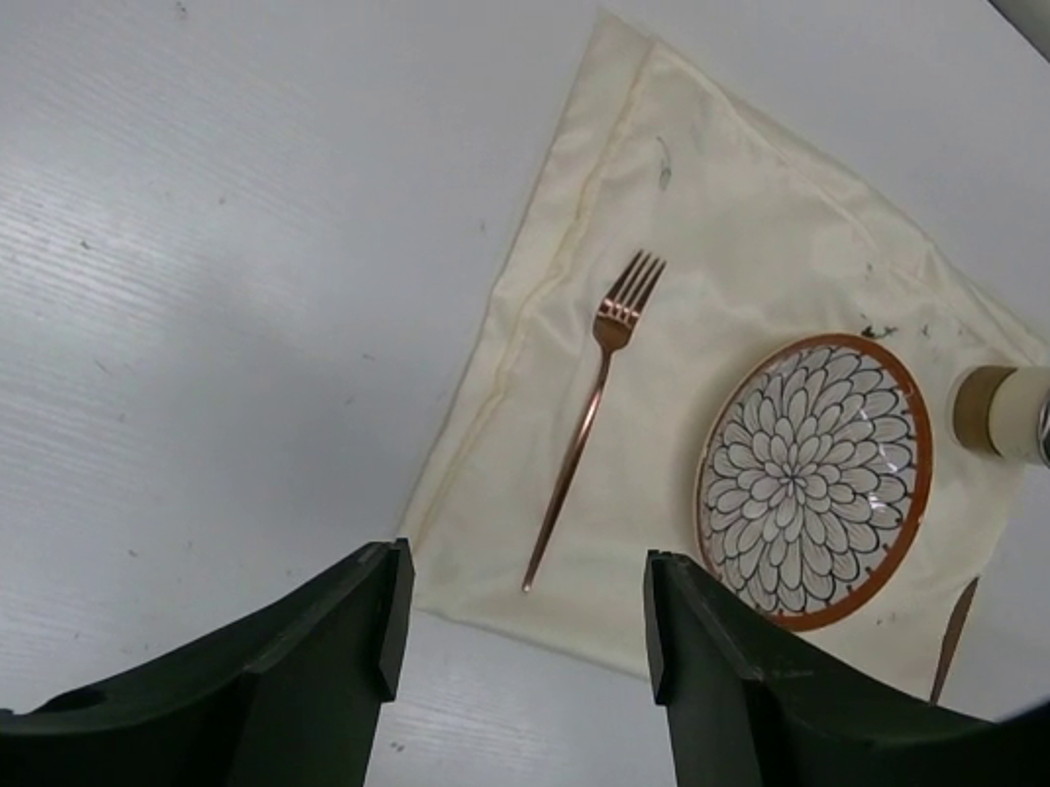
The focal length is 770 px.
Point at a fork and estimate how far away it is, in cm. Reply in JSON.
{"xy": [621, 309], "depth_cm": 45.8}
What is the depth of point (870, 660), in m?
0.618
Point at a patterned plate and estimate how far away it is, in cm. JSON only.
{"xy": [817, 462], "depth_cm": 54.7}
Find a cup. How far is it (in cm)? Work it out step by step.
Position in the image: (1017, 413)
Opposite edges: (1030, 367), (1030, 462)
Apparent span = 462 - 367 = 95 px
Real span ≈ 6.8 cm
Depth = focal length * real span / apparent span = 770 * 6.8 / 95 = 55.1 cm
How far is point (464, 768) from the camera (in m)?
0.489
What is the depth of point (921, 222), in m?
0.546
